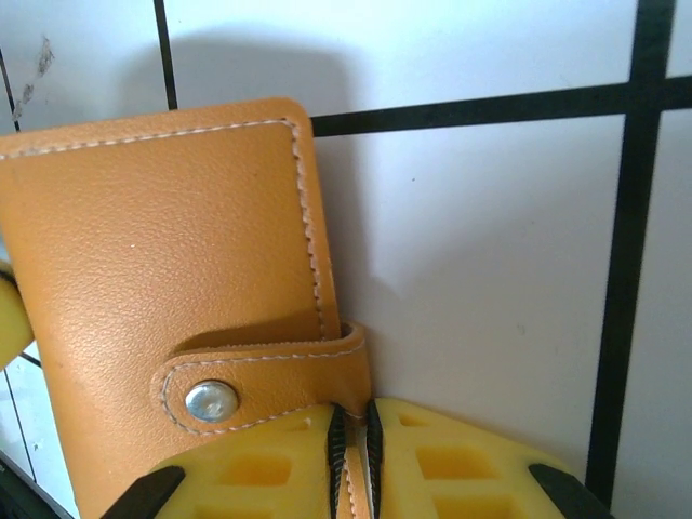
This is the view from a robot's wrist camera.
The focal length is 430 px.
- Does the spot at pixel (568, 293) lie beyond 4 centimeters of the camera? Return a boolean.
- true
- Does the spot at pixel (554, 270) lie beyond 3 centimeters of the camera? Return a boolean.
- true
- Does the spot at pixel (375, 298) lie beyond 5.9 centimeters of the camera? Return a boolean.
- true
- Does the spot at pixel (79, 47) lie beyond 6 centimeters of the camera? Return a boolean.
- true
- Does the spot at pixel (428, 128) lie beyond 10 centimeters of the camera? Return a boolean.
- false
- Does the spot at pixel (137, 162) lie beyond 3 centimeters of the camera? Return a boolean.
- true
